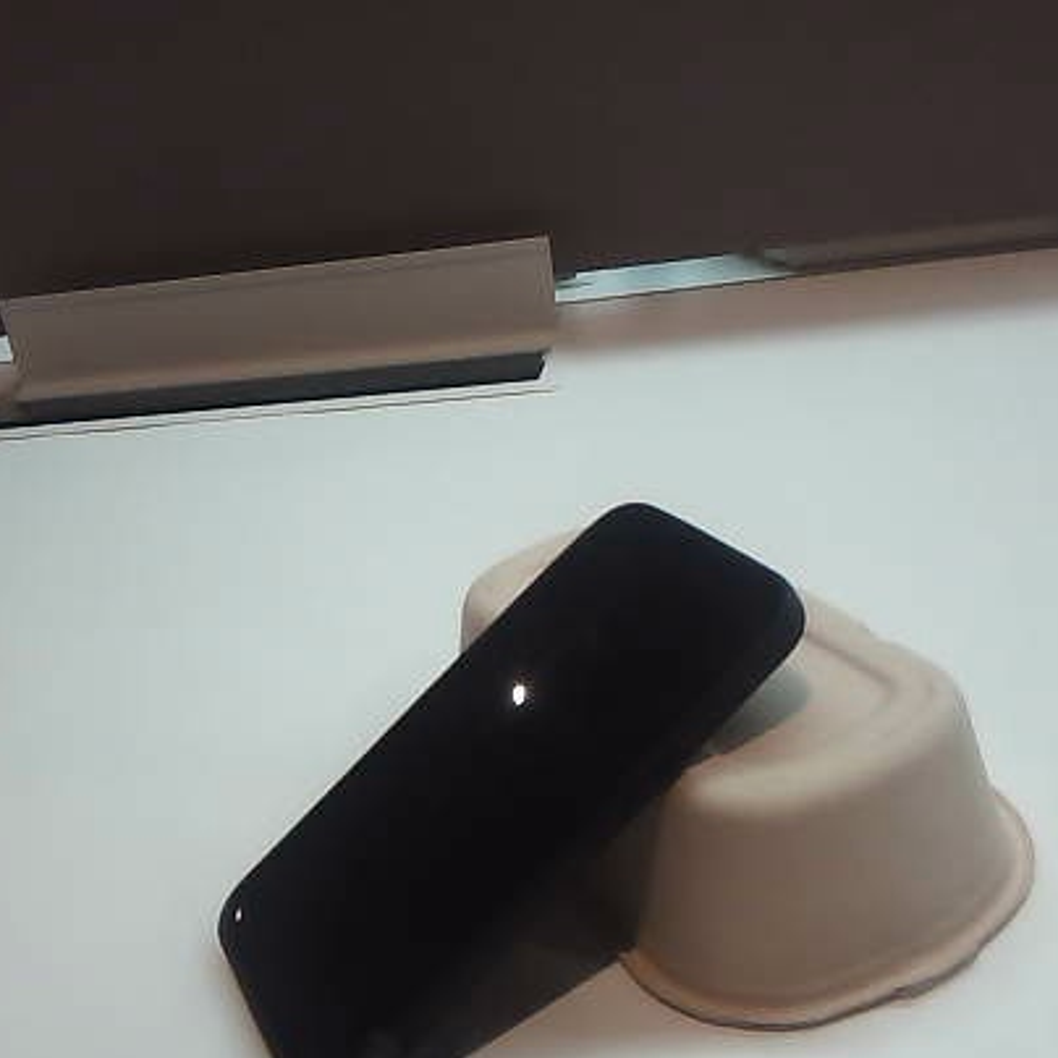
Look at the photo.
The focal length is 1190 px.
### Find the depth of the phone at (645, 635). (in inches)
The camera is 11.7in from the phone at (645, 635).

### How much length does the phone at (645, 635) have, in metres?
It's 0.165m long.

